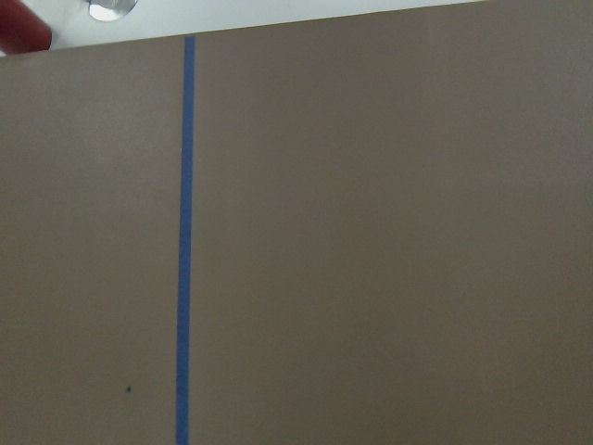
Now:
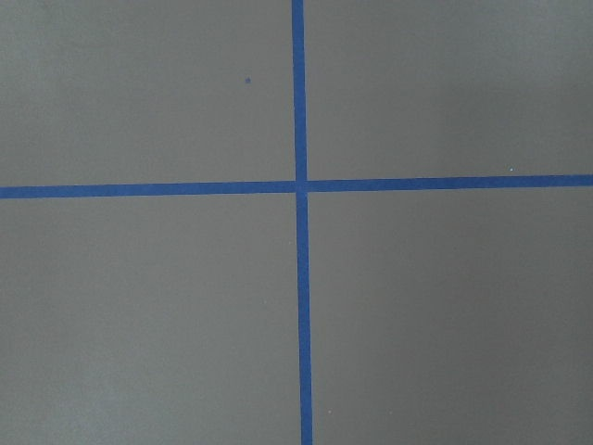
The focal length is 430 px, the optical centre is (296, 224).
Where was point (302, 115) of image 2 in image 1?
[185, 429]
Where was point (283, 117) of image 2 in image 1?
[163, 431]
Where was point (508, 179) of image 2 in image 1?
out of view
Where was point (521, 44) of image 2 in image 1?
[437, 346]
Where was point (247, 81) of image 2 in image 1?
[129, 388]
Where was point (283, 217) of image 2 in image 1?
out of view
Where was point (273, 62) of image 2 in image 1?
[156, 367]
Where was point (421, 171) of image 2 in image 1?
out of view
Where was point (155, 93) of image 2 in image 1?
[36, 399]
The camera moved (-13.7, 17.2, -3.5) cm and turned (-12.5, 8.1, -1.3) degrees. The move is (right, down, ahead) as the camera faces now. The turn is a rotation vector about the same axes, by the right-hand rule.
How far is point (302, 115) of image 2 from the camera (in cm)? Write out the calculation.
Match in image 1: (185, 429)
Lens distortion: small
With the camera's turn undone = (185, 429) rotated by (12.5, -8.1, 1.3) degrees = (125, 327)
Shift in y = 327 - 115 = 212 px
Pixels from centre = 327 - 224 = 103 px
Depth = (focal length × move down - pixels from centre × move ahead) / shift = (430 × 17.2 - 103 × (-3.5)) / 212 = (7396 - (-360.5)) / 212 = 7756.5 / 212 = 36.6 cm
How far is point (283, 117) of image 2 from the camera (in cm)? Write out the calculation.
Match in image 1: (163, 431)
Lens distortion: small
With the camera's turn undone = (163, 431) rotated by (12.5, -8.1, 1.3) degrees = (102, 329)
Shift in y = 329 - 117 = 212 px
Pixels from centre = 329 - 224 = 105 px
Depth = (focal length × move down - pixels from centre × move ahead) / shift = (430 × 17.2 - 105 × (-3.5)) / 212 = (7396 - (-367.5)) / 212 = 7763.5 / 212 = 36.6 cm
